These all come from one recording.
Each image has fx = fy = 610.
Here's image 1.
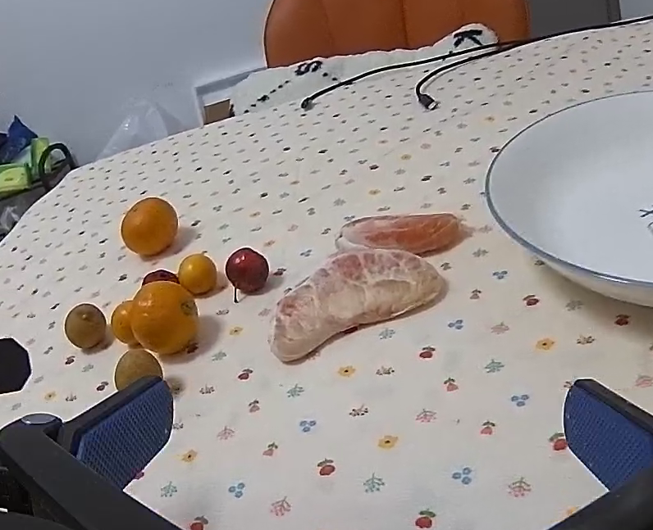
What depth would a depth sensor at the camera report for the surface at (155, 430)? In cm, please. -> 12.6 centimetres
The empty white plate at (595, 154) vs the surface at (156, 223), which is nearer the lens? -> The empty white plate at (595, 154)
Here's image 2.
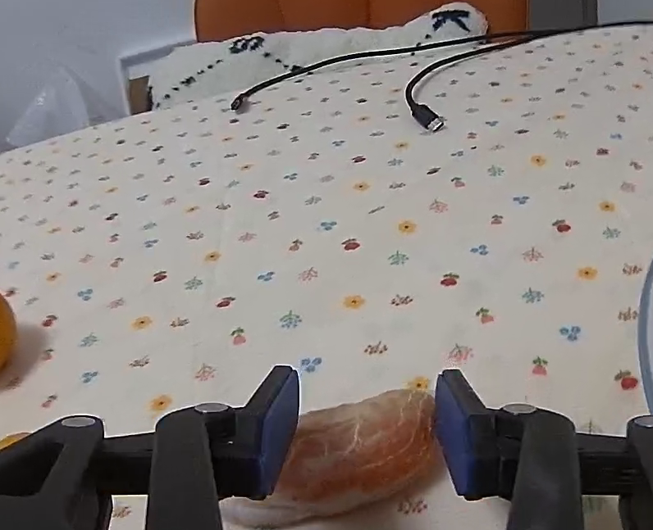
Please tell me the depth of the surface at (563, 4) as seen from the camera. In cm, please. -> 157.5 centimetres
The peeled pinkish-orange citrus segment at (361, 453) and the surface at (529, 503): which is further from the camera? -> The peeled pinkish-orange citrus segment at (361, 453)
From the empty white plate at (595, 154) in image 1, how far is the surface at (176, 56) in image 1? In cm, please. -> 173.6 centimetres
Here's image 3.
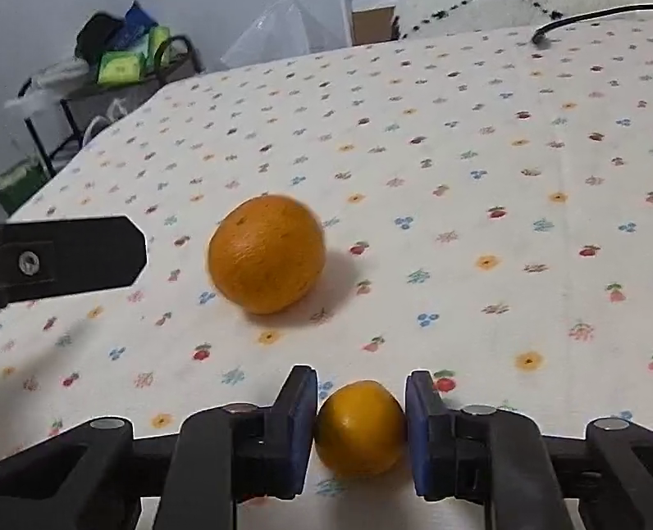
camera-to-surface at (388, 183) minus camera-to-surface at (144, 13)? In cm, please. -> -147.2 centimetres
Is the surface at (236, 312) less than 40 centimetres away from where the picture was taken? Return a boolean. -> True
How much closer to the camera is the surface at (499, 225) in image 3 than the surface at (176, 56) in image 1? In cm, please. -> 161.0 centimetres
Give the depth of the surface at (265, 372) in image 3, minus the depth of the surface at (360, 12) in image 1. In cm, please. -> -82.8 centimetres
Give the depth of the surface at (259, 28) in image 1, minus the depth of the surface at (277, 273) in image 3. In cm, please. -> 158.1 centimetres
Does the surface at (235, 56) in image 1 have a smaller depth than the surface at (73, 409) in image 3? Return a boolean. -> False
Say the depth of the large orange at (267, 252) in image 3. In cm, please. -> 20.7 centimetres
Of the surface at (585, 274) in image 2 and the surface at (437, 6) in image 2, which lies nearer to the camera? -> The surface at (585, 274) in image 2
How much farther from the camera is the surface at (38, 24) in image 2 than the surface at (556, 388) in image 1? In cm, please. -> 130.4 centimetres
